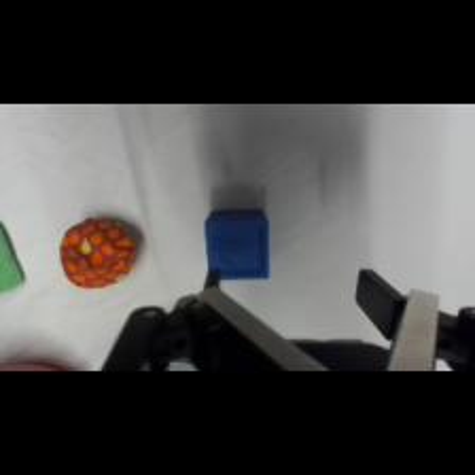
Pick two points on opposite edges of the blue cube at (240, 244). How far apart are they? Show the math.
Physical size ~ 5.2 cm
Edges: (206, 244), (268, 244)
Size in the image = 268 - 206 = 62 px
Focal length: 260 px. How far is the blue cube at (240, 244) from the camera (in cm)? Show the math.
Distance = focal length * physical size / size in the image = 260 * 5.2 / 62 = 21.8 cm
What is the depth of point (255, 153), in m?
0.248
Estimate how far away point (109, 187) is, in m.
0.258
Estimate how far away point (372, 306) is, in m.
0.131
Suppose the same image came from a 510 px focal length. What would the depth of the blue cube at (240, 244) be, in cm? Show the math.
Distance = focal length * physical size / size in the image = 510 * 5.2 / 62 = 42.8 cm
